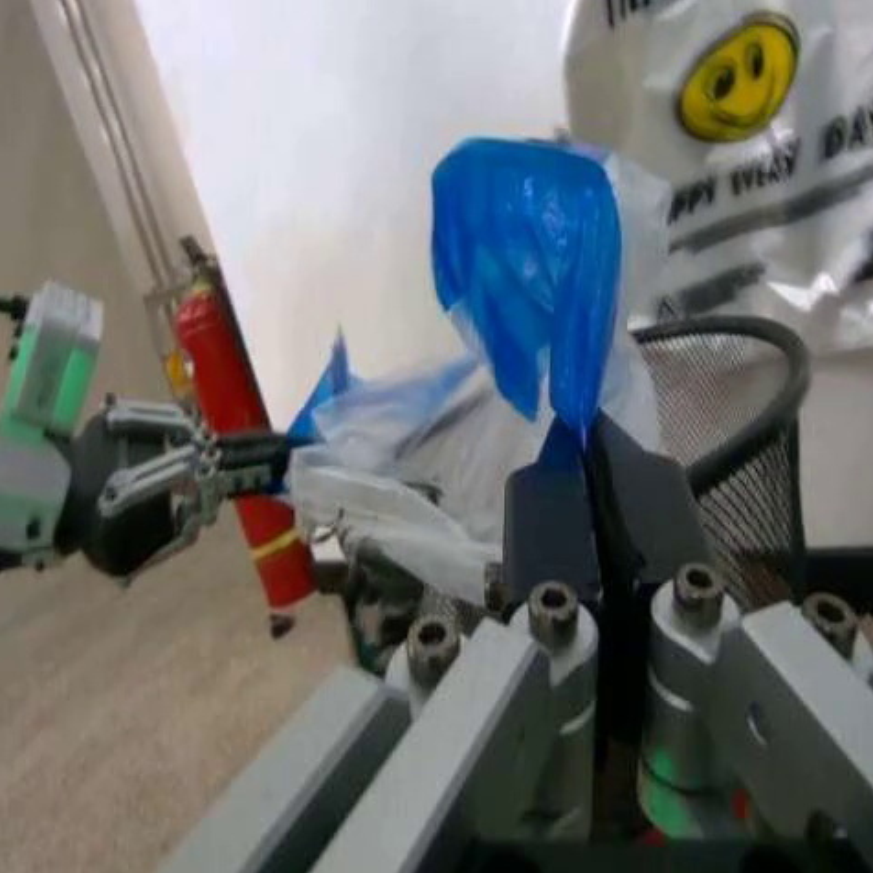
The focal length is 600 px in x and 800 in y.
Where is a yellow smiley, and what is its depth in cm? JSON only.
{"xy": [738, 87], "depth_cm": 47.0}
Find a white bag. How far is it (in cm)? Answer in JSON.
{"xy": [815, 129], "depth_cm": 43.0}
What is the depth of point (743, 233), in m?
0.50
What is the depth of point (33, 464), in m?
0.28
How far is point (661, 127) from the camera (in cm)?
50.9
